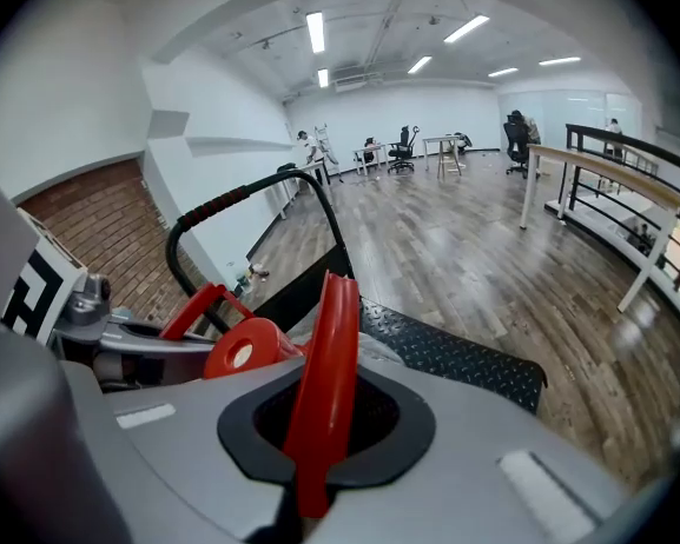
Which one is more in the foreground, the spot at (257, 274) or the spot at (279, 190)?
Looks like the spot at (257, 274).
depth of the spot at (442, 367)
About 53cm.
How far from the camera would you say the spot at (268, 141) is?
I'd estimate 283cm.
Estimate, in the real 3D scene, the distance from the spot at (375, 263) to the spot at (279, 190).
The distance is about 291cm.
